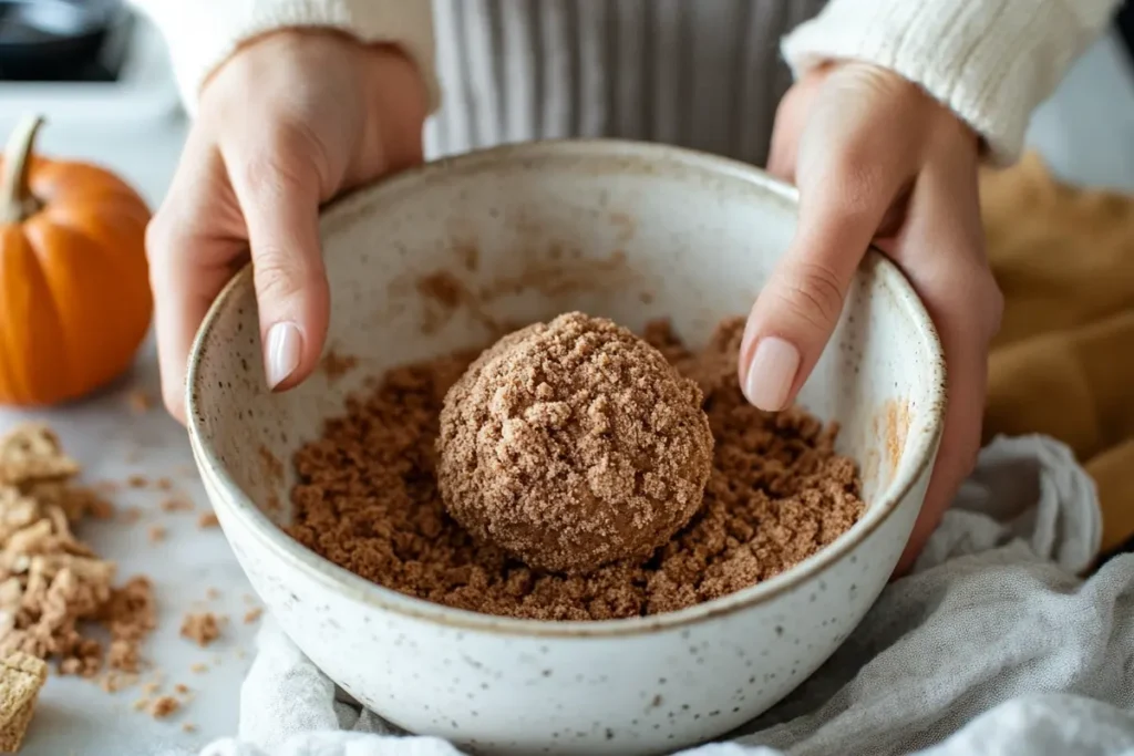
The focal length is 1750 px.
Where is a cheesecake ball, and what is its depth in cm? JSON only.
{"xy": [574, 446], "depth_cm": 47.9}
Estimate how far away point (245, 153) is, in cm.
52.9
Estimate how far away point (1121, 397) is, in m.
0.63
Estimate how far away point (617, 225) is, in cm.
58.1
